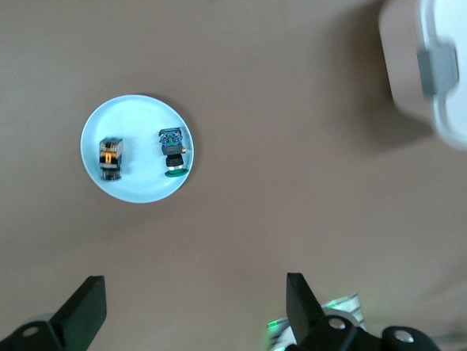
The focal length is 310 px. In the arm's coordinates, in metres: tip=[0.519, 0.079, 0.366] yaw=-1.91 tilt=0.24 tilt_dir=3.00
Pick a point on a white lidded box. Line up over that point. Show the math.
White lidded box: pixel (437, 66)
Going straight down, the gripper lands at: (199, 129)
Offset right in the image ~ 0.280 m
Offset up in the image ~ 0.102 m
Image right, in the arm's axes = (cos(yaw), sin(yaw)) = (cos(-1.91), sin(-1.91)) = (-0.333, -0.943)
Image up, in the arm's axes = (-sin(yaw), cos(yaw)) = (0.943, -0.333)
Move = offset right * image right + offset up * image up = 0.280 * (-0.333, -0.943) + 0.102 * (0.943, -0.333) = (0.003, -0.298) m
New position = tip + move = (0.519, 0.079) + (0.003, -0.298) = (0.522, -0.219) m
Distance to move = sqrt(0.003**2 + (-0.298)**2) = 0.298 m
Already lined up (within 0.02 m)? 0.298 >= 0.02, so no
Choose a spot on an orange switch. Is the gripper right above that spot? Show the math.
Orange switch: pixel (109, 158)
Going straight down, the gripper lands at: (199, 129)
Offset right in the image ~ -0.146 m
Offset up in the image ~ -0.035 m
Image right, in the arm's axes = (cos(yaw), sin(yaw)) = (cos(-1.91), sin(-1.91)) = (-0.333, -0.943)
Image up, in the arm's axes = (-sin(yaw), cos(yaw)) = (0.943, -0.333)
Move = offset right * image right + offset up * image up = -0.146 * (-0.333, -0.943) + (-0.035) * (0.943, -0.333) = (0.016, 0.149) m
New position = tip + move = (0.519, 0.079) + (0.016, 0.149) = (0.535, 0.228) m
Distance to move = sqrt(0.016**2 + 0.149**2) = 0.150 m
Lined up (within 0.02 m)? 0.150 >= 0.02, so no
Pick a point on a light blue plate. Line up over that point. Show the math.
Light blue plate: pixel (135, 113)
Going straight down, the gripper lands at: (199, 129)
Offset right in the image ~ -0.104 m
Offset up in the image ~ 0.031 m
Image right, in the arm's axes = (cos(yaw), sin(yaw)) = (cos(-1.91), sin(-1.91)) = (-0.333, -0.943)
Image up, in the arm's axes = (-sin(yaw), cos(yaw)) = (0.943, -0.333)
Move = offset right * image right + offset up * image up = -0.104 * (-0.333, -0.943) + 0.031 * (0.943, -0.333) = (0.064, 0.088) m
New position = tip + move = (0.519, 0.079) + (0.064, 0.088) = (0.583, 0.167) m
Distance to move = sqrt(0.064**2 + 0.088**2) = 0.109 m
Already lined up (within 0.02 m)? 0.109 >= 0.02, so no
